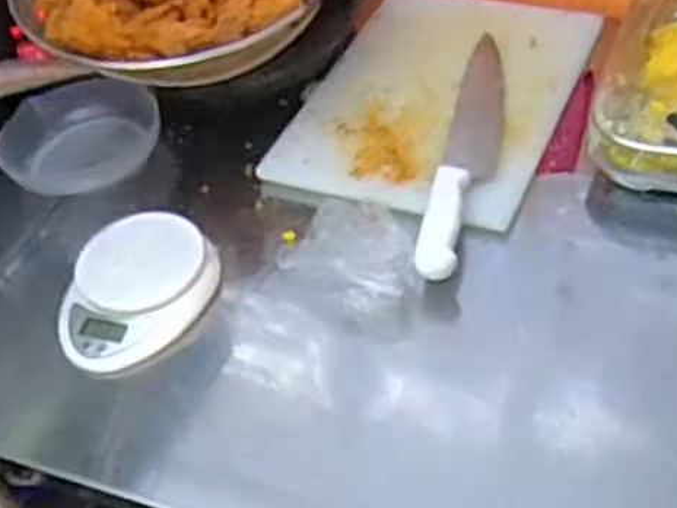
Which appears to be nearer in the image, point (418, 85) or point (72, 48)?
point (72, 48)

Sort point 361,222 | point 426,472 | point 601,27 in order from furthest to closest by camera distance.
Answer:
point 426,472
point 601,27
point 361,222

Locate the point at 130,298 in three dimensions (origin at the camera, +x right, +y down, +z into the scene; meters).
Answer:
(-0.172, 0.037, 0.808)

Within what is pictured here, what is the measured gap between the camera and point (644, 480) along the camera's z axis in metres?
1.383

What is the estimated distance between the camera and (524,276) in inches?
56.47

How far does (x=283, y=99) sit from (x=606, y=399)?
720 millimetres

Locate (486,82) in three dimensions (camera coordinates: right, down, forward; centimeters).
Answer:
(14.9, -17.2, 94.9)

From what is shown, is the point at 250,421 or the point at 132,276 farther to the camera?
the point at 250,421

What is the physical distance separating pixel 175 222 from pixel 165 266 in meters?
0.047

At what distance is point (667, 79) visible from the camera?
91.1 cm

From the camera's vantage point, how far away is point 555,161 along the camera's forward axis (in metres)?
0.882

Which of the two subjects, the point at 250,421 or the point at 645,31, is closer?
the point at 645,31

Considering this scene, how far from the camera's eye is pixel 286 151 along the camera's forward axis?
3.012 ft

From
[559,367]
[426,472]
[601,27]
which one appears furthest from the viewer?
[426,472]

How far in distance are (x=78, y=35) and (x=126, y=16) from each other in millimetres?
52

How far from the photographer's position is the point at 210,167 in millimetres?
1004

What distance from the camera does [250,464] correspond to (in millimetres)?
1724

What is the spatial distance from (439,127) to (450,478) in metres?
0.872

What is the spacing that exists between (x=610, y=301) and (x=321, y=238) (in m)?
0.661

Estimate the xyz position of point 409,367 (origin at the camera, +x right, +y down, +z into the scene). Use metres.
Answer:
(0.120, 0.191, 1.607)

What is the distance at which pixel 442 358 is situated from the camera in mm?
1572

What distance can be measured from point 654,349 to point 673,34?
21.09 inches

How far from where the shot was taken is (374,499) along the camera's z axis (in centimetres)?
167.7
